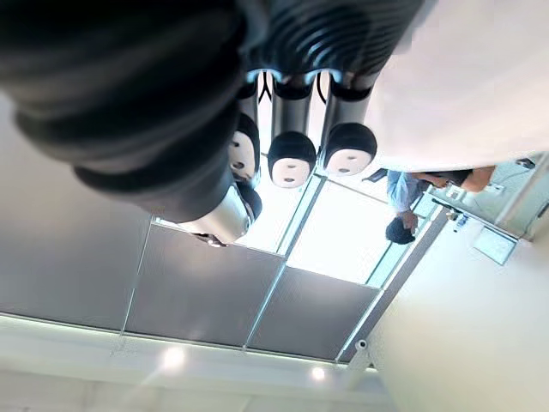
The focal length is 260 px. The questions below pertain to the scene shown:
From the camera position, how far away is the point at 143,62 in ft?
0.159

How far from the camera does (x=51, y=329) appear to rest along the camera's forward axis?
2.190m

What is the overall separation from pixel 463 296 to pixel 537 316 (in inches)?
19.44

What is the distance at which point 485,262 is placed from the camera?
2.112 metres

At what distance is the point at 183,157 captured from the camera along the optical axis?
6.5 cm

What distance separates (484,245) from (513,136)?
2469 mm

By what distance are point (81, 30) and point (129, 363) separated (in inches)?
109.94

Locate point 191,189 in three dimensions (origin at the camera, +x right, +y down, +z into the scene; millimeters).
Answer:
(-22, -8, 75)

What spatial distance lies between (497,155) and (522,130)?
0.046 meters

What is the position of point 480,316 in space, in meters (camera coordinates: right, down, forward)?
(1.722, 0.810, 2.079)

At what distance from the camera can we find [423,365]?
95.33 inches

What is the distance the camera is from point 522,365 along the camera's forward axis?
1787 millimetres

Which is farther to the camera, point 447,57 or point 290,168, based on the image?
point 447,57

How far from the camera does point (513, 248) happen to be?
6.404 ft

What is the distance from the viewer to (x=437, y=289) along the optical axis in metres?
2.411

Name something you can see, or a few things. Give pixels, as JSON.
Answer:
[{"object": "person", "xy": [412, 184]}]

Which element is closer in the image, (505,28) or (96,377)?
(505,28)

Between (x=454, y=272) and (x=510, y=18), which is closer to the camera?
(x=510, y=18)
